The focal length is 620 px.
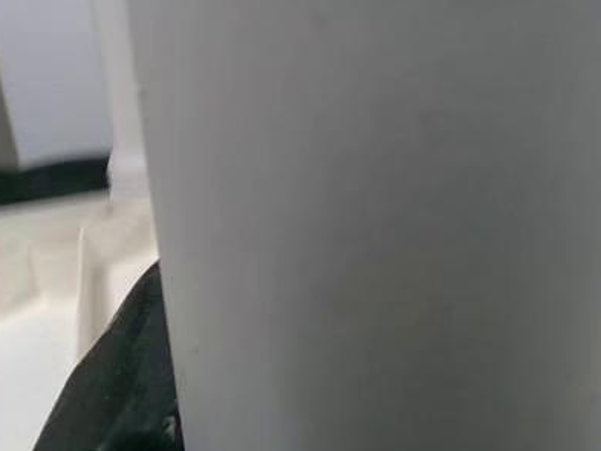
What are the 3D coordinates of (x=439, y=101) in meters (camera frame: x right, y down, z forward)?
(0.010, -0.009, 0.046)

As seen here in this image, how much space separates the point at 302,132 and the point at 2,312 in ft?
1.119

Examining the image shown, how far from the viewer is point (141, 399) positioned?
62 millimetres

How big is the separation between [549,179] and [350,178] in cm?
1.6

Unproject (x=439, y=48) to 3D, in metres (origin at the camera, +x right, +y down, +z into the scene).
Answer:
(0.010, -0.013, 0.045)

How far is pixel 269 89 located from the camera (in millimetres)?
47

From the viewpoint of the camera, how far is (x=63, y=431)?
0.200ft

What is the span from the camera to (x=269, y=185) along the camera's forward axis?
50 mm

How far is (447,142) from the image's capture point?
1.87 inches

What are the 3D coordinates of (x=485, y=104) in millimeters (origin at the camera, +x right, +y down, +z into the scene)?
(14, -9, 46)

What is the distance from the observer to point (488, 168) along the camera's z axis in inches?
1.92

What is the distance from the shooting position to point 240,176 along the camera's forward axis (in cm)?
5.1

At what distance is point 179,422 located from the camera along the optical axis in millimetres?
61

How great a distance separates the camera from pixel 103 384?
65 mm
